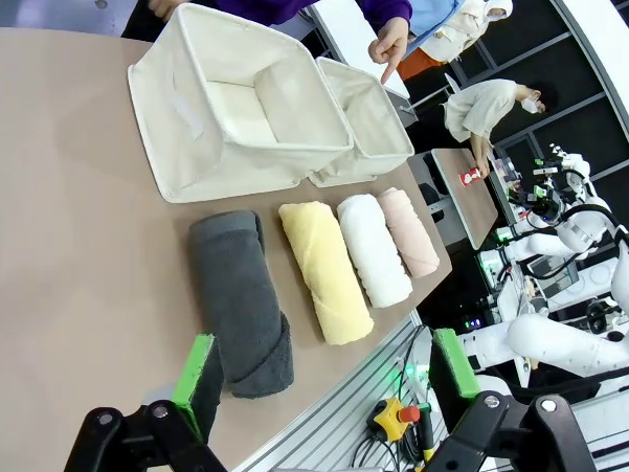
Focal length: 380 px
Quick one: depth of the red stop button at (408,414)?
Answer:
75.8cm
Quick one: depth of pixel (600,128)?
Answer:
325.7cm
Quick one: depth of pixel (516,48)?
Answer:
355.4cm
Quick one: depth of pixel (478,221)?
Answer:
213.8cm
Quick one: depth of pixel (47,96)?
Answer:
34.6cm
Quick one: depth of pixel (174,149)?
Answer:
42.2cm
